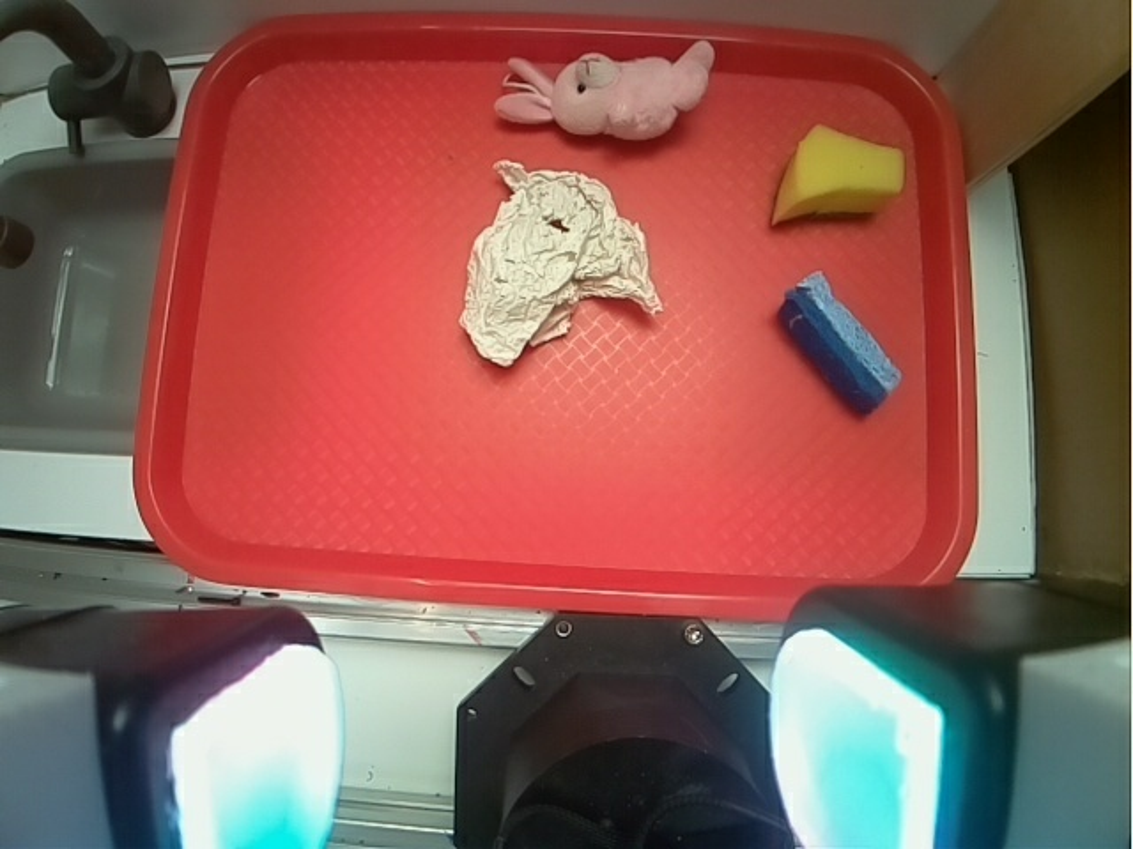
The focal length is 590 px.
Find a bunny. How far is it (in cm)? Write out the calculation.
Position in the image: (613, 92)
Edges: (496, 107), (707, 87)
Size in pixels = sqrt((707 - 496)^2 + (107 - 87)^2) = 212 px
True size: about 10.4 cm
Distance from the camera = focal length * true size / size in pixels = 590 * 10.4 / 212 = 28.9 cm
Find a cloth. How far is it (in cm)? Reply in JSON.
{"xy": [549, 262], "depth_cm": 26.1}
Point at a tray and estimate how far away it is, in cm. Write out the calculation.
Position in the image: (354, 513)
Edges: (157, 293), (970, 334)
Size in pixels = sqrt((970 - 157)^2 + (334 - 293)^2) = 814 px
True size: about 40.0 cm
Distance from the camera = focal length * true size / size in pixels = 590 * 40.0 / 814 = 29.0 cm
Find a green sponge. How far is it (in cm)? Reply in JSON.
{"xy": [838, 175], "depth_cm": 26.6}
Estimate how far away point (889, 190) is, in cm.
26.8
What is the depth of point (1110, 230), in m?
0.235
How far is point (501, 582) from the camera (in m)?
0.265
